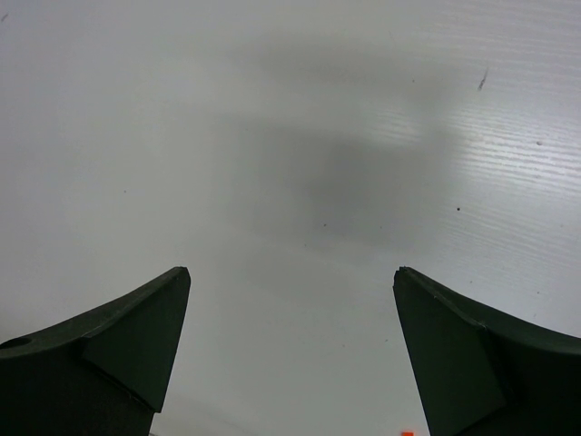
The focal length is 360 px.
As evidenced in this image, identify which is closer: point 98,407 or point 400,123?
point 98,407

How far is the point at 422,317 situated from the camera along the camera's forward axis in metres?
0.116

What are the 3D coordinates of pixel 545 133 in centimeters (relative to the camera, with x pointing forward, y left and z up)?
(24.2, -17.0, 6.1)

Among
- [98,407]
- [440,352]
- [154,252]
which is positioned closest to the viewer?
[98,407]

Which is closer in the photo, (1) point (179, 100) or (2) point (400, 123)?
(2) point (400, 123)

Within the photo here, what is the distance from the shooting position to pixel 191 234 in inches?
14.17

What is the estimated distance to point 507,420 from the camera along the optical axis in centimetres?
7.1

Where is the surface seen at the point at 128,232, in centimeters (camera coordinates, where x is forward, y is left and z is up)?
(38.7, 18.4, -1.0)

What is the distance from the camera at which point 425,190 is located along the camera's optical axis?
27.6 cm

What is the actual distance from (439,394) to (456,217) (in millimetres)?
197

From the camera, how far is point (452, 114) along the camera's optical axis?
25.7cm

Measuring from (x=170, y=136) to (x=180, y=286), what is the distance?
24.0 cm

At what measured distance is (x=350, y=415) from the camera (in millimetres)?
354

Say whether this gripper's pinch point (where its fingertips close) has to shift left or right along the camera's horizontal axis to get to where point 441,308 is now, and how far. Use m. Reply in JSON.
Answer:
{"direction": "right", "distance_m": 0.044}

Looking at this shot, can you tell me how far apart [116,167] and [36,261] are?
197 millimetres

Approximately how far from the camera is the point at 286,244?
328mm

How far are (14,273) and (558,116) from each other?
2.025 feet

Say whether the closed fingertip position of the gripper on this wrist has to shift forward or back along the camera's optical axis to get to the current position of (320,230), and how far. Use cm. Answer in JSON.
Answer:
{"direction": "forward", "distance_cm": 16.4}

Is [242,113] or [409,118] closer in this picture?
[409,118]

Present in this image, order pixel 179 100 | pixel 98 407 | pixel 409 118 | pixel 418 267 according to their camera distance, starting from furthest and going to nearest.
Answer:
pixel 179 100, pixel 418 267, pixel 409 118, pixel 98 407

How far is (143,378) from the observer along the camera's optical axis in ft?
0.341

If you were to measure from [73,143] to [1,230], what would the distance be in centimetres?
19.0

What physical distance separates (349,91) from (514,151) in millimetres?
127

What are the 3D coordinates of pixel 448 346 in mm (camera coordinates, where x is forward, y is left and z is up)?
(97, -41, -34)

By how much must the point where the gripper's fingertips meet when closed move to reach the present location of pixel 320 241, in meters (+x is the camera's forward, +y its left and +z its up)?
(0.167, -0.023, 0.005)

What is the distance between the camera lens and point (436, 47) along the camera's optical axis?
0.250m

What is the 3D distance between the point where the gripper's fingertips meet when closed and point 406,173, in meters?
0.167
